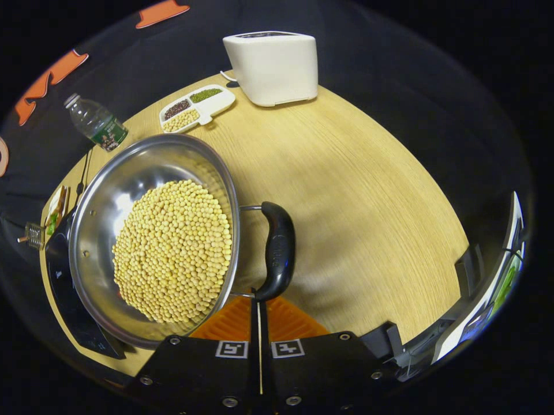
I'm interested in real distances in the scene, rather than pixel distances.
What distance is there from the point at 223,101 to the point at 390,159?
11.20 inches

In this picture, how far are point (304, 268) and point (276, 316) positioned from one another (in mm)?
77

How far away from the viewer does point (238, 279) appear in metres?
0.166

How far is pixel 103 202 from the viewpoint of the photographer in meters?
0.176

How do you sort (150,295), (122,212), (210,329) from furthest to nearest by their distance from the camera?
(122,212) > (150,295) > (210,329)

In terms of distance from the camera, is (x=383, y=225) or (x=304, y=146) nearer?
(x=383, y=225)

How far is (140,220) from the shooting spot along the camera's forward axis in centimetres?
19.1

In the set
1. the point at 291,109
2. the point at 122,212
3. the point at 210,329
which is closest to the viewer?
the point at 210,329

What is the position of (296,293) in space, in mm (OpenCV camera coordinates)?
(21, 93, 160)

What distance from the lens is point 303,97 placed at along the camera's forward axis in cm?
23.8

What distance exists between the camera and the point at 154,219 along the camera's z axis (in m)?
0.189

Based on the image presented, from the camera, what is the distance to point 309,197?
196 mm

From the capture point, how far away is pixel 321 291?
0.519 feet

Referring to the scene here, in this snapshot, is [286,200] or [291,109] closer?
[286,200]

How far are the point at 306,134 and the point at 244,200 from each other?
135mm

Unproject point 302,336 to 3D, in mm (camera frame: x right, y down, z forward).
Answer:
(16, 77, 74)

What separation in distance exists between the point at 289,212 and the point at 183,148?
0.142m

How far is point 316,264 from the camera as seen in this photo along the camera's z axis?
16.9 centimetres

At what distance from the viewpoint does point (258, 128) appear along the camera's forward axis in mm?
243

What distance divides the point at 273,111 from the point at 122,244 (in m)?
0.319

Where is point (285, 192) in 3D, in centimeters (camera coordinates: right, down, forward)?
(0.9, -1.8, 20.0)

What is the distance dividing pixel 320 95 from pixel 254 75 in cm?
13.9

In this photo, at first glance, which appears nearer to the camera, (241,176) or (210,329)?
(210,329)
